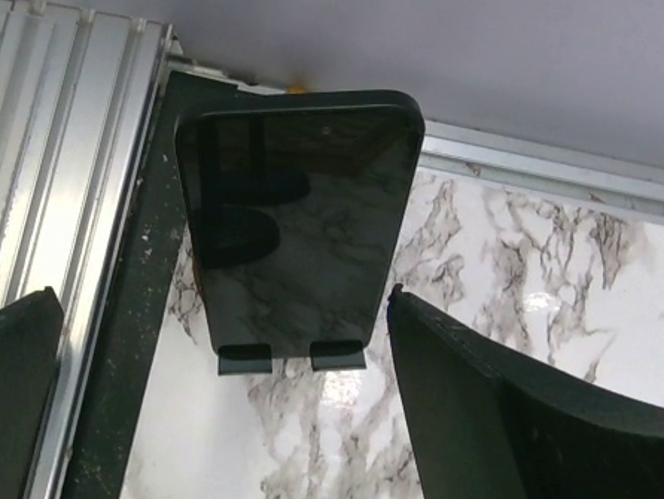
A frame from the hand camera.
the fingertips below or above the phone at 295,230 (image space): Below.
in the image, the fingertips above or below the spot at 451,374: Above.
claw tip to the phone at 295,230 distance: 5.6 centimetres.
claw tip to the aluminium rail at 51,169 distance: 20.8 centimetres.
